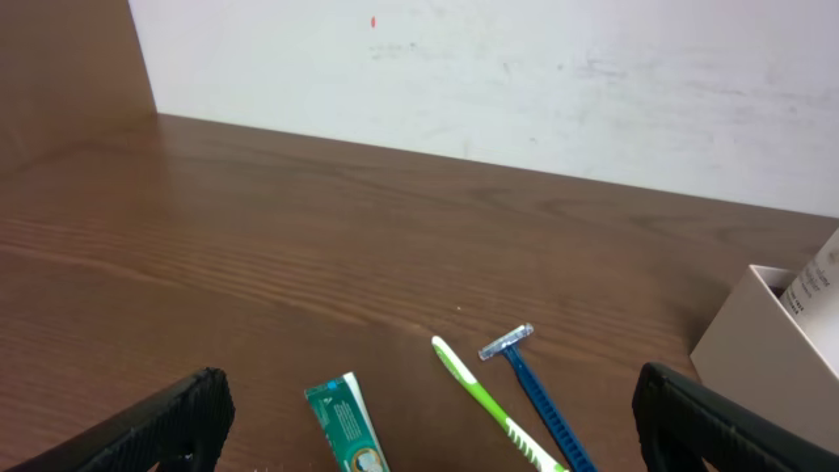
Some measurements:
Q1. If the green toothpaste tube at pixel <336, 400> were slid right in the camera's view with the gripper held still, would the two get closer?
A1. yes

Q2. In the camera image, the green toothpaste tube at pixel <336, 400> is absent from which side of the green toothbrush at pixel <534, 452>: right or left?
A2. right

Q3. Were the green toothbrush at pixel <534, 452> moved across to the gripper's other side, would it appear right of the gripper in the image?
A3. no

